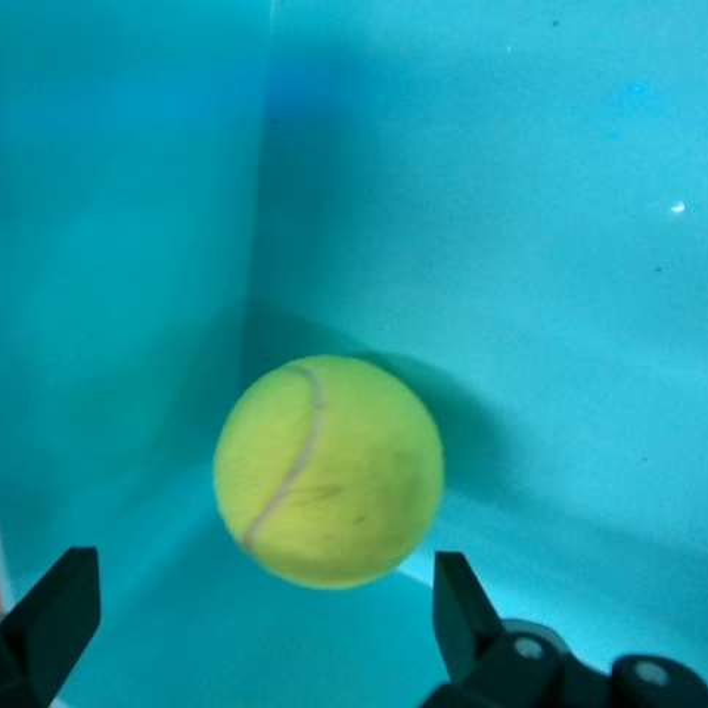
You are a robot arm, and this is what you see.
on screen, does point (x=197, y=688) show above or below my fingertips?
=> Below.
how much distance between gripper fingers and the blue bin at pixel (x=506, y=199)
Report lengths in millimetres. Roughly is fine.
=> 118 mm.
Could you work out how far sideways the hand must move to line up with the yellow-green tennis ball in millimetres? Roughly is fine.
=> 16 mm to the right.
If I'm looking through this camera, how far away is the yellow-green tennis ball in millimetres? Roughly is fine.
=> 145 mm.
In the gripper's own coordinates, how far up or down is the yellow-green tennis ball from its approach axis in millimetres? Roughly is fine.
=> 38 mm up.
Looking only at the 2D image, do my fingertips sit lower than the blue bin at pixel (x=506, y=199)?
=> Yes.
